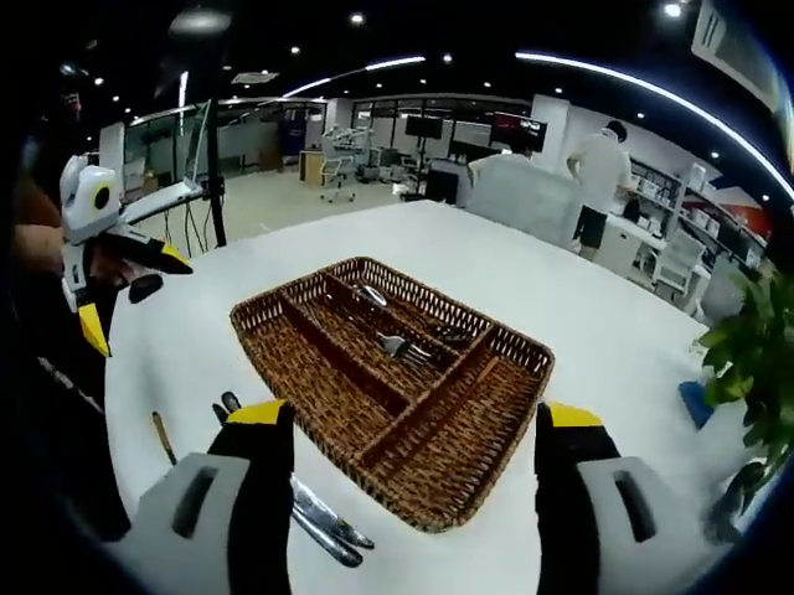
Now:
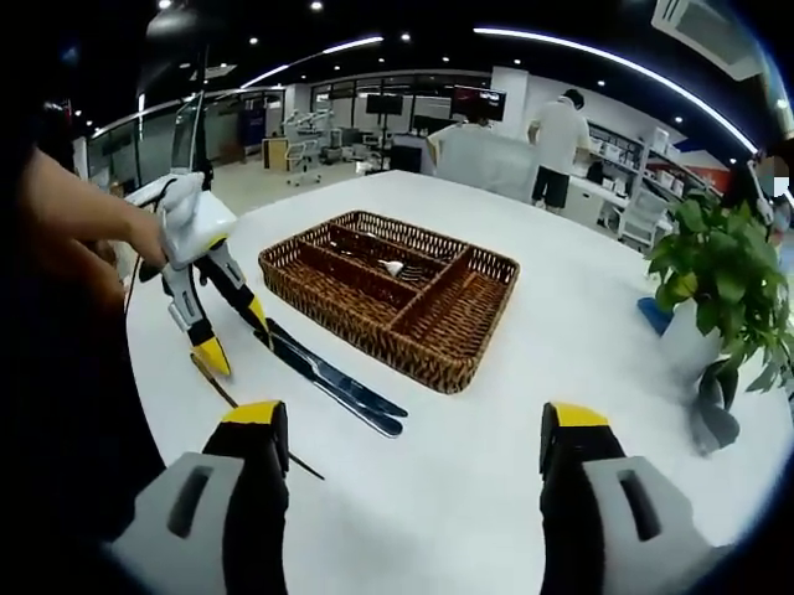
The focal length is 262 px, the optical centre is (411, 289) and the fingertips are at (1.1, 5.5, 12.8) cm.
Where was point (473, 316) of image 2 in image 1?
[483, 427]
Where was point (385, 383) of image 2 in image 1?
[351, 507]
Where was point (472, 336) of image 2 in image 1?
[476, 458]
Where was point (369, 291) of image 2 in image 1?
[353, 379]
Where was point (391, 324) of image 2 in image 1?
[362, 453]
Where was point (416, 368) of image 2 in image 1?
[389, 505]
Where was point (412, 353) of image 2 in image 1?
[383, 495]
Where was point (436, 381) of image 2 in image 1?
[414, 523]
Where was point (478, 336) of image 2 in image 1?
[484, 458]
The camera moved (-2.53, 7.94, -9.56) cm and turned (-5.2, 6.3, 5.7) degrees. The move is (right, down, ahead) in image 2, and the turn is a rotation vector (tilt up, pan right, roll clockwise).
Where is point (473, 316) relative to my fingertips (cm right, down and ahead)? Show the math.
Same point in image 1: (483, 427)
Lens distortion: too large to triangulate
Depth by eye ≈ 36.1 cm
Right of the camera ≈ 8.7 cm
Down from the camera ≈ 3.9 cm
From the fingertips = (right, down, depth) − fingertips = (8.7, 3.9, 36.1) − (1.1, 5.5, 12.8) = (7.6, -1.6, 23.3) cm
If I closed now, would that point be between the fingertips? no
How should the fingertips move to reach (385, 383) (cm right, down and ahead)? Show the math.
Same point in image 1: (351, 507)
Lens distortion: too large to triangulate
Depth by eye ≈ 27.1 cm
Right of the camera ≈ -2.9 cm
Down from the camera ≈ 10.3 cm
From the fingertips = (right, down, depth) − fingertips = (-2.9, 10.3, 27.1) − (1.1, 5.5, 12.8) = (-4.0, 4.8, 14.3) cm
If I closed now, would that point be between the fingertips? no
